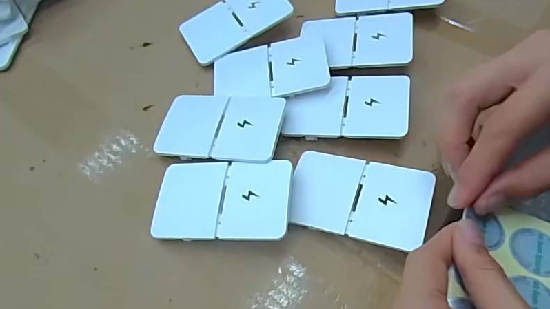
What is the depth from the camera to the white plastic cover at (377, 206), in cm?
24.6
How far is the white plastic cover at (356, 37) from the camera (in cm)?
30.6
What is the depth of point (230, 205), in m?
0.247
